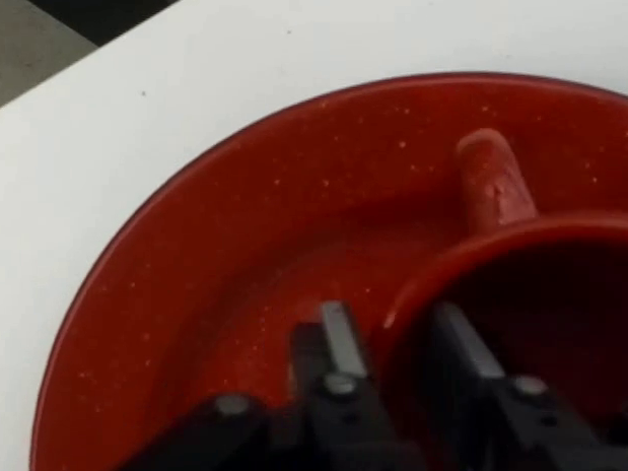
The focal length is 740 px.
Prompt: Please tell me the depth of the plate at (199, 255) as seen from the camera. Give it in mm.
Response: 225 millimeters.

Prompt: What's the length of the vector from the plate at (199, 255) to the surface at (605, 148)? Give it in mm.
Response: 118 millimeters.

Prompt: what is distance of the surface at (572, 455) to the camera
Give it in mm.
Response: 105 millimeters.

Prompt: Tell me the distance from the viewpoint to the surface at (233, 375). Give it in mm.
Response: 240 millimeters.

